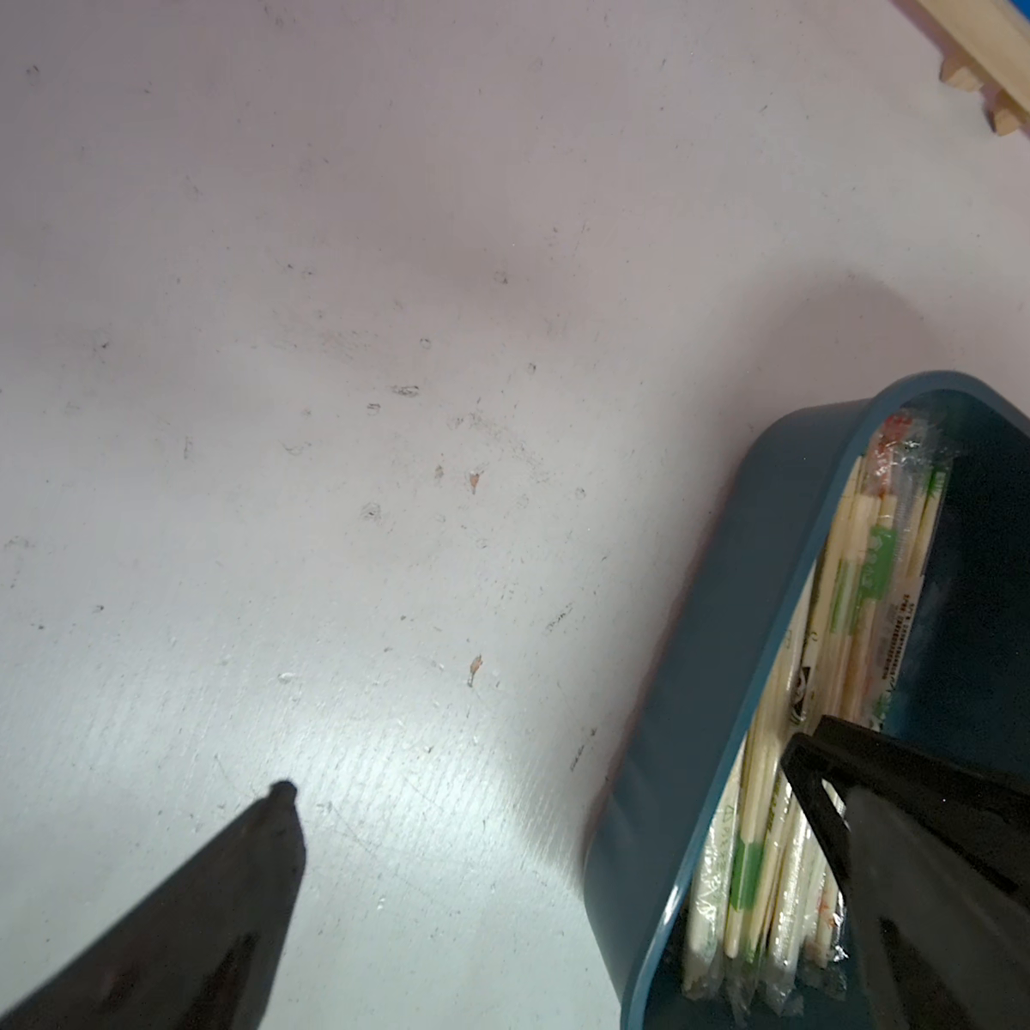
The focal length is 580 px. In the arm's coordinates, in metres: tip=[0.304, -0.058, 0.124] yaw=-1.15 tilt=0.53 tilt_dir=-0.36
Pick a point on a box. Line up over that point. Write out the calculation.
Box: pixel (686, 643)
Spot straight below the gripper: (441, 633)
Error right in the picture: about 0.088 m
Error up in the picture: about -0.009 m
Picture right, in the arm's axes = (cos(yaw), sin(yaw)) = (cos(-1.15), sin(-1.15)) = (0.408, -0.913)
Picture up, in the arm's axes = (-sin(yaw), cos(yaw)) = (0.913, 0.408)
Move = error right * picture right + error up * picture up = 0.088 * (0.408, -0.913) + (-0.009) * (0.913, 0.408) = (0.028, -0.084) m
Goal = tip + move = (0.304, -0.058) + (0.028, -0.084) = (0.332, -0.142) m
Length of the move = sqrt(0.028^2 + (-0.084)^2) = 0.089 m
Lined up before the move (within 0.02 m)? 0.089 >= 0.02, so no
